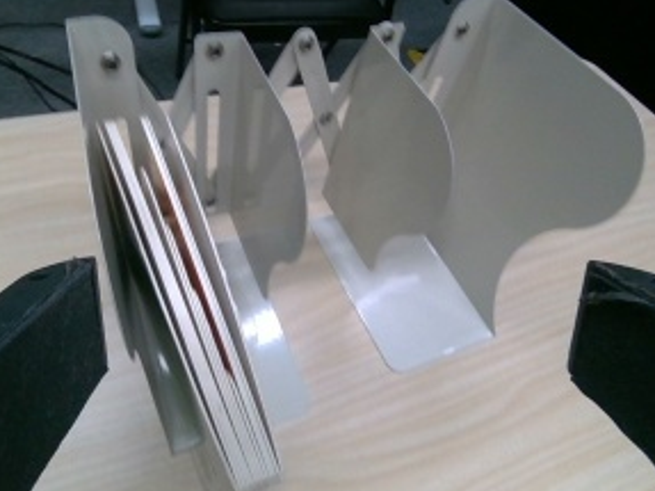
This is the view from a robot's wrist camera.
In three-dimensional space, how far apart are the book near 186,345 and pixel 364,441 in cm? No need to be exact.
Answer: 16 cm.
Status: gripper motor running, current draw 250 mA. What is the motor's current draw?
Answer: The gripper motor is drawing 250 mA.
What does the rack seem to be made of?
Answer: Light-coloured painted metal
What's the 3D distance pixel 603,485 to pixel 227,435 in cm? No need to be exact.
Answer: 26 cm.
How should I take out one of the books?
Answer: Grip one book firmly by its exposed edge and slide it out slowly, keeping the rack steady.
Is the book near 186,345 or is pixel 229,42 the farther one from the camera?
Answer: Pixel 229,42.
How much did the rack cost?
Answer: I can't tell the rack's price from a photo.
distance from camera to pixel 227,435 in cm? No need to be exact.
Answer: 15 cm.
